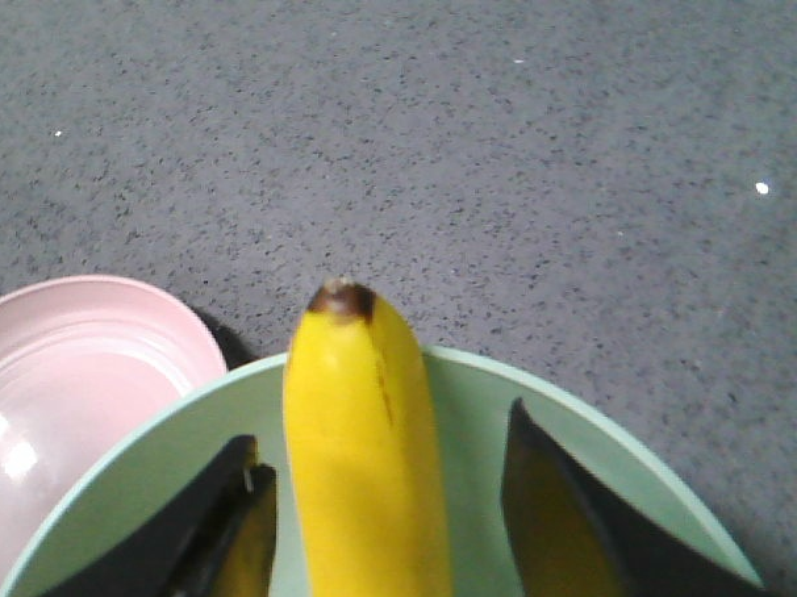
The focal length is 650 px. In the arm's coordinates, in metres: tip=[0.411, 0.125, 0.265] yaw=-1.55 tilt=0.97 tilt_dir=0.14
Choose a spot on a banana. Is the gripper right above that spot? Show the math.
Banana: pixel (357, 400)
Spot straight below the gripper: (435, 561)
Offset right in the image ≈ -0.011 m
Offset up in the image ≈ 0.029 m
Image right, in the arm's axes = (cos(yaw), sin(yaw)) = (cos(-1.55), sin(-1.55)) = (0.021, -1.000)
Image up, in the arm's axes = (-sin(yaw), cos(yaw)) = (1.000, 0.021)
Move = offset right * image right + offset up * image up = -0.011 * (0.021, -1.000) + 0.029 * (1.000, 0.021) = (0.029, 0.012) m
New position = tip + move = (0.411, 0.125) + (0.029, 0.012) = (0.440, 0.137) m
Length of the move = sqrt(0.029^2 + 0.012^2) = 0.031 m
Lined up (within 0.02 m)? 0.031 >= 0.02, so no
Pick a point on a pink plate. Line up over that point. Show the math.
Pink plate: pixel (67, 362)
Spot straight below the gripper: (435, 561)
Offset right in the image ≈ -0.183 m
Offset up in the image ≈ 0.119 m
Image right, in the arm's axes = (cos(yaw), sin(yaw)) = (cos(-1.55), sin(-1.55)) = (0.021, -1.000)
Image up, in the arm's axes = (-sin(yaw), cos(yaw)) = (1.000, 0.021)
Move = offset right * image right + offset up * image up = -0.183 * (0.021, -1.000) + 0.119 * (1.000, 0.021) = (0.115, 0.185) m
New position = tip + move = (0.411, 0.125) + (0.115, 0.185) = (0.526, 0.310) m
Length of the move = sqrt(0.115^2 + 0.185^2) = 0.218 m
Lined up before the move (within 0.02 m)? 0.218 >= 0.02, so no
